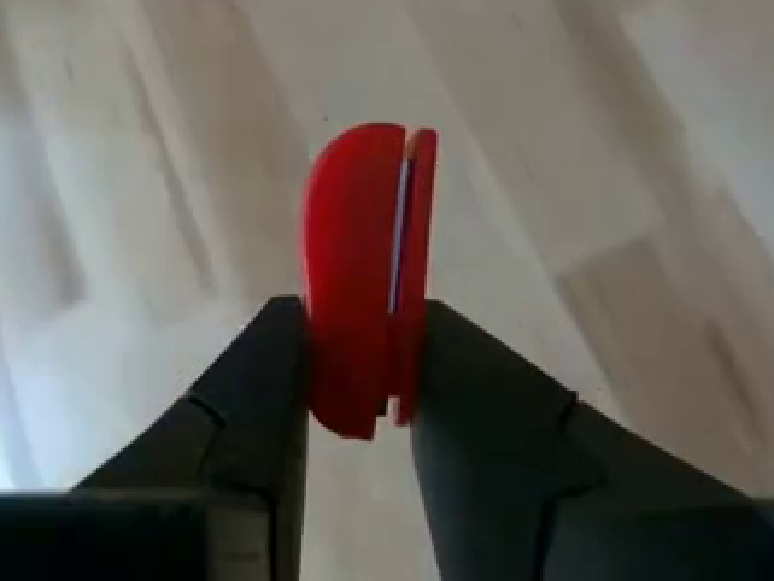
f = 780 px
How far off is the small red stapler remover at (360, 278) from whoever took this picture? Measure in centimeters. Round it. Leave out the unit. 10
